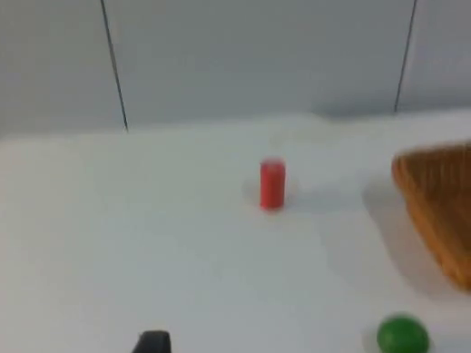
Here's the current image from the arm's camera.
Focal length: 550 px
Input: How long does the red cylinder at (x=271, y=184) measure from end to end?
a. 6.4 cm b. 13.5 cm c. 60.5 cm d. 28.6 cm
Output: a
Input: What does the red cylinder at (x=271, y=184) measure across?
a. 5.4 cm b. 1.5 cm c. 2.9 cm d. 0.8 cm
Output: c
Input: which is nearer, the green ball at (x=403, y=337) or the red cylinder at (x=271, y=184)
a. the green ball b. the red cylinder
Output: a
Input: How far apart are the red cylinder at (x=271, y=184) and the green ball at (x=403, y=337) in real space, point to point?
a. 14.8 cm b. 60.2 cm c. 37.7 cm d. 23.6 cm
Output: d
